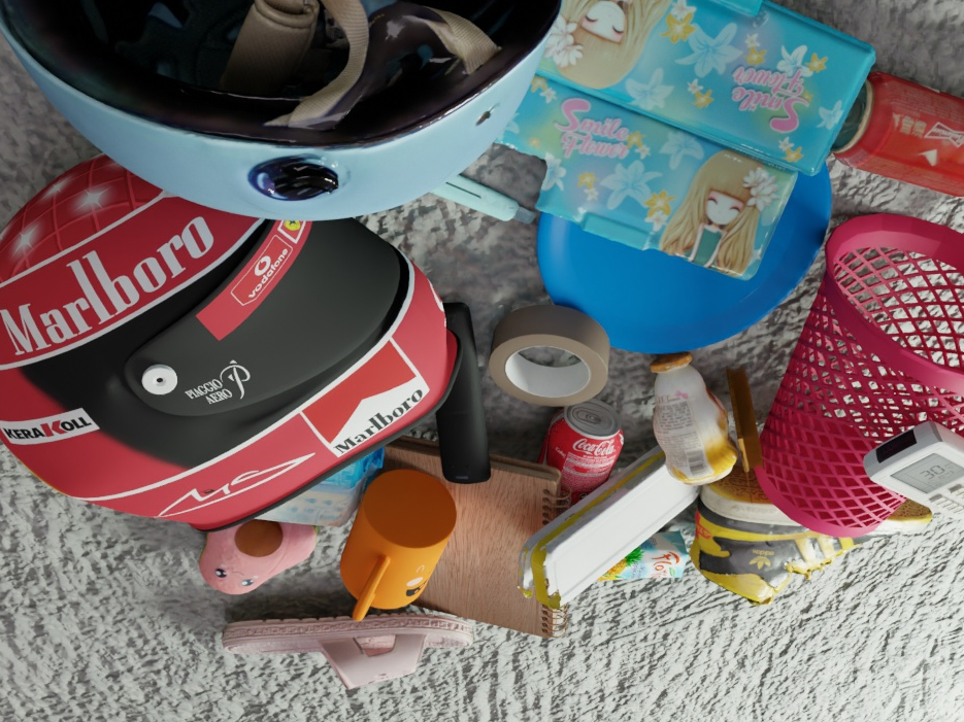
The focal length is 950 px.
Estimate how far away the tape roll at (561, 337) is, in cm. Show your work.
Edge pixels: (489, 357), (609, 356)
Physical size parallel to the image plane ≈ 9.5 cm
Size in the image = √((609 - 489)² + (357 - 356)²) = 120 px
Distance = focal length · physical size / size in the image = 950 · 9.5 / 120 = 75.2 cm
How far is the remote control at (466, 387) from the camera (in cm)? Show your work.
Edge pixels: (447, 302), (467, 483)
Physical size parallel to the image plane ≈ 14.4 cm
Size in the image = √((467 - 447)² + (483 - 302)²) = 182 px
Distance = focal length · physical size / size in the image = 950 · 14.4 / 182 = 75.2 cm
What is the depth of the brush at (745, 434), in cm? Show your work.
Edge pixels: (735, 367), (758, 499)
Physical size parallel to the image plane ≈ 11.2 cm
Size in the image = √((758 - 735)² + (499 - 367)²) = 134 px
Distance = focal length · physical size / size in the image = 950 · 11.2 / 134 = 79.4 cm
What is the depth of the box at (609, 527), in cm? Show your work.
Edge pixels: (523, 591), (670, 472)
Physical size parallel to the image plane ≈ 16.2 cm
Size in the image = √((670 - 523)² + (591 - 472)²) = 189 px
Distance = focal length · physical size / size in the image = 950 · 16.2 / 189 = 81.4 cm
